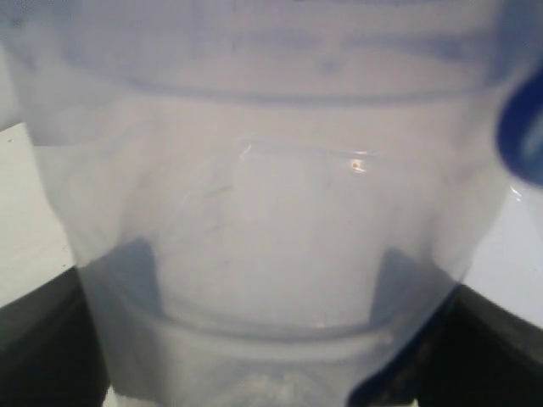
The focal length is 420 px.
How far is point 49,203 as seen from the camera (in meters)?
0.302

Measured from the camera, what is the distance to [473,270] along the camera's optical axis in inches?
9.40

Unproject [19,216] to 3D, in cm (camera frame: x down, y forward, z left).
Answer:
(2.2, 28.9, 17.2)

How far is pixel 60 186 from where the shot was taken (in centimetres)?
30.1

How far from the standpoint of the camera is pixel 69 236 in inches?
10.63

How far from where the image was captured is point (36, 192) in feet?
1.041

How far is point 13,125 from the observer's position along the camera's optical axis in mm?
437

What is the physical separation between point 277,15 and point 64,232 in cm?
21.2

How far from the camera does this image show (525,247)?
0.255 meters

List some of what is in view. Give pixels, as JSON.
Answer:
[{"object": "container", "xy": [271, 204]}]

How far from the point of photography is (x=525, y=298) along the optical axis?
0.219 metres

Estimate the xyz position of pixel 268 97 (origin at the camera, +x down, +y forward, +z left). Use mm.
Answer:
(-66, 314, 1)
